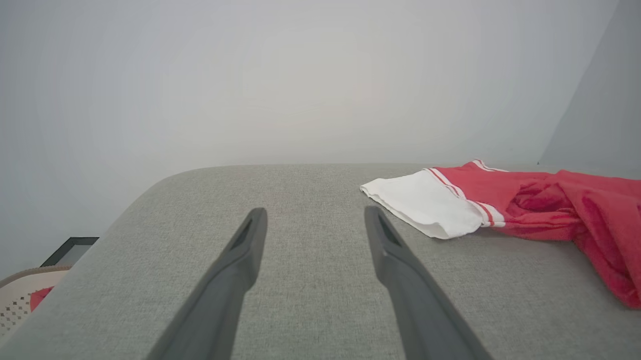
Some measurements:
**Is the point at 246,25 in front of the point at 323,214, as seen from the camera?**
No.

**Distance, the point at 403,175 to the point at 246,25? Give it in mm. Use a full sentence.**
The point at 403,175 and the point at 246,25 are 381 millimetres apart.

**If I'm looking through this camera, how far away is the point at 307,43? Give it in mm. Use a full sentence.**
In this image, the depth of the point at 307,43 is roughly 460 millimetres.

